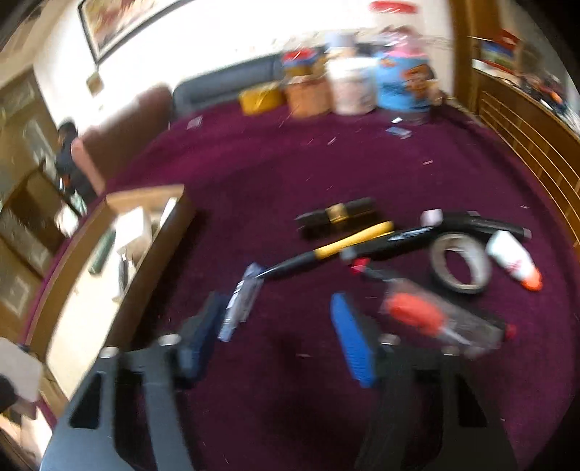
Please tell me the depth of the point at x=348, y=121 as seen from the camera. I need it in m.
0.336m
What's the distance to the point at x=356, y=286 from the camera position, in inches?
6.2in
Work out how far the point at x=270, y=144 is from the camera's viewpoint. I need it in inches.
13.1in
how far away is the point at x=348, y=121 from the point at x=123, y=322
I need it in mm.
418mm
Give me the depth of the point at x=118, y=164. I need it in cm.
110.5cm
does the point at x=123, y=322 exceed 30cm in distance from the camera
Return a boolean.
False
